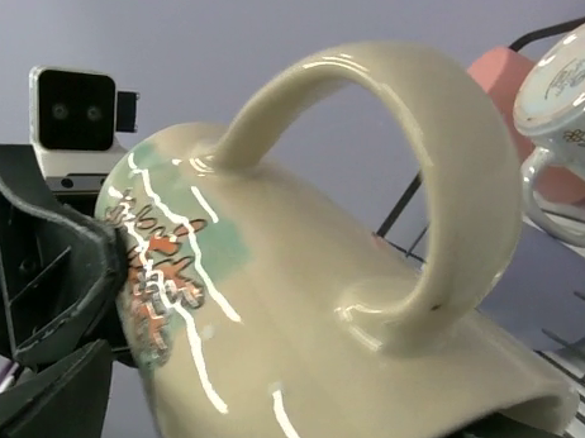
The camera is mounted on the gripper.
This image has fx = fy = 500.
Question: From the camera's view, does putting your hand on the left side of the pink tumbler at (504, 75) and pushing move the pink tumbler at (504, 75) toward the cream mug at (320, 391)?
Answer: No

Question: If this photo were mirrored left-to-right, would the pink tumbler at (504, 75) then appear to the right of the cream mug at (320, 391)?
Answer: No

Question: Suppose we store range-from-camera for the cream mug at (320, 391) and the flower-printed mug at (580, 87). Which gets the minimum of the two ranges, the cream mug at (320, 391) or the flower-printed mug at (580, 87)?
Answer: The cream mug

